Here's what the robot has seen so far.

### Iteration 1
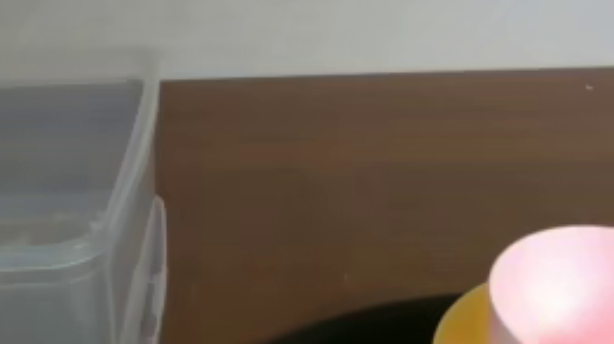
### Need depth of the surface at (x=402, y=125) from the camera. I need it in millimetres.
About 545 mm.

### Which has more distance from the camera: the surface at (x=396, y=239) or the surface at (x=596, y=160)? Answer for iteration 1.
That would be the surface at (x=596, y=160).

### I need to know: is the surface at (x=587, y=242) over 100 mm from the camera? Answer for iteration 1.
Yes


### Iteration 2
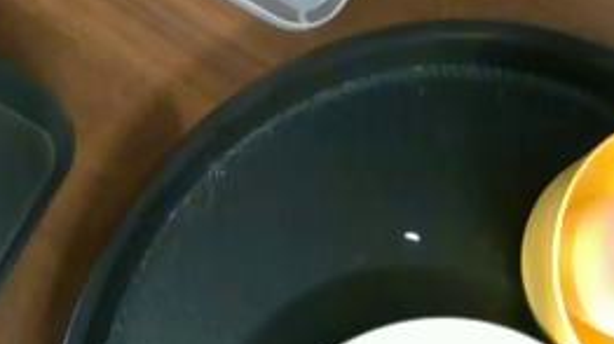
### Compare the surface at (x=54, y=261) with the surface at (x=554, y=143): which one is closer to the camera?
The surface at (x=54, y=261) is the nearer one.

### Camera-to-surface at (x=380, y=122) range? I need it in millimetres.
It's about 337 mm away.

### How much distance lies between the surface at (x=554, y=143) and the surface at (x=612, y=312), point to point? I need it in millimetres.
Approximately 94 mm.

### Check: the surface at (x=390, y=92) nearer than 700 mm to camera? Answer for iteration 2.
Yes

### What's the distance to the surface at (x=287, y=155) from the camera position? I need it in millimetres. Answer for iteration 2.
325 mm, roughly.

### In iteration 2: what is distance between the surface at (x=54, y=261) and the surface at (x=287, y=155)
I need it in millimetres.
Looks like 106 mm.

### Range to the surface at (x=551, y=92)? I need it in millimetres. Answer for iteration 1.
It's roughly 589 mm from the lens.

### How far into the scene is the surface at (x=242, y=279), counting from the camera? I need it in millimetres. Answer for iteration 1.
The camera is 395 mm from the surface at (x=242, y=279).

